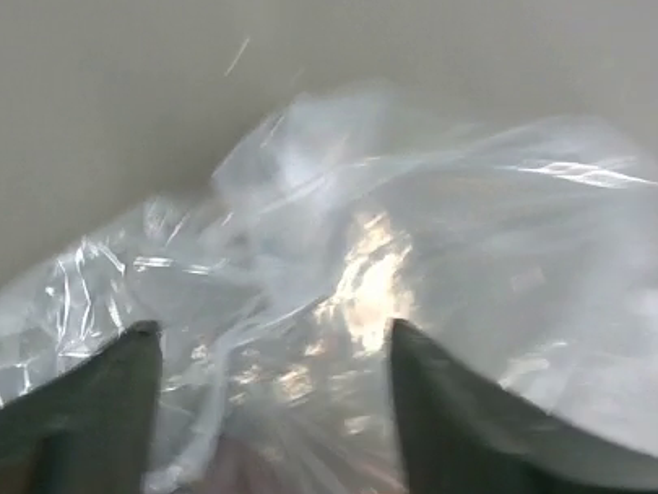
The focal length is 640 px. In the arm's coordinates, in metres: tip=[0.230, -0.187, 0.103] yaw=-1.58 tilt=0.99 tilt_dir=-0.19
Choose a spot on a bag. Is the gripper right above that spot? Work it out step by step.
Bag: at (390, 286)
Where the gripper would land: (214, 328)
Error right in the image ≈ 0.069 m
Error up in the image ≈ 0.016 m
Image right, in the arm's axes = (cos(yaw), sin(yaw)) = (cos(-1.58), sin(-1.58)) = (-0.009, -1.000)
Image up, in the arm's axes = (-sin(yaw), cos(yaw)) = (1.000, -0.009)
Move = error right × image right + error up × image up = 0.069 × (-0.009, -1.000) + 0.016 × (1.000, -0.009) = (0.015, -0.069) m
Goal = tip + move = (0.230, -0.187) + (0.015, -0.069) = (0.245, -0.256) m
Length of the move = √(0.015² + (-0.069)²) = 0.071 m
Lined up (within 0.02 m)? 0.071 ≥ 0.02, so no
